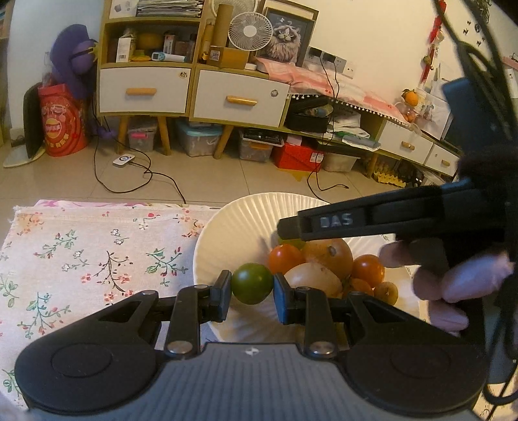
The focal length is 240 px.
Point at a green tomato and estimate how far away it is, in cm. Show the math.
Location: (252, 281)
Edges: (235, 297), (267, 269)
Size in the image = √((267 − 235)² + (297 − 269)²) = 43 px
Real size ≈ 2.6 cm
Distance = focal length × real size / size in the image = 240 × 2.6 / 43 = 14.5 cm
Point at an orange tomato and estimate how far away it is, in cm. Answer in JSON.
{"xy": [367, 268], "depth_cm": 19.7}
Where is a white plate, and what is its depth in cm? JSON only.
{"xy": [240, 235], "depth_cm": 21.4}
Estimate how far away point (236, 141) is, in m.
1.068
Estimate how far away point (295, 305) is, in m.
0.101
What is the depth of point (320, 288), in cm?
16.2
